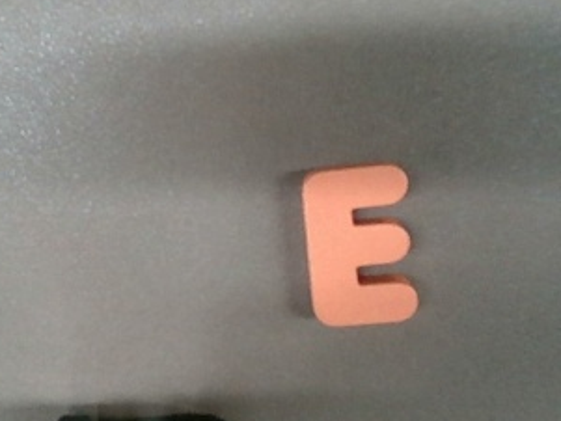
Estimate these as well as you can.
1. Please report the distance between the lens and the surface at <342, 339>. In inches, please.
6.1 in
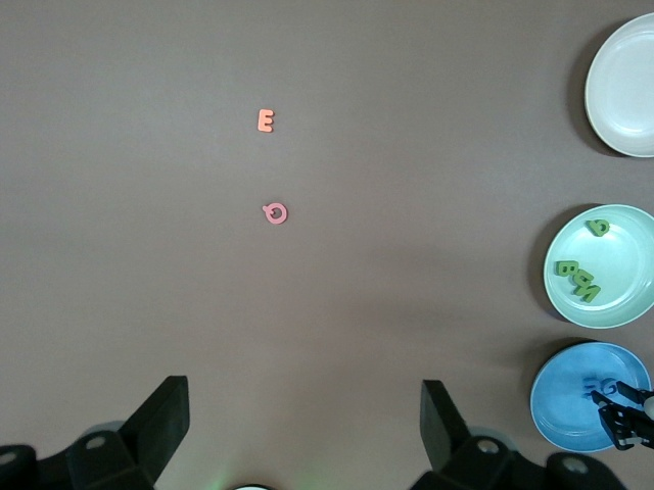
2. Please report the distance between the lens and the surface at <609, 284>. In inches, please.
24.9 in
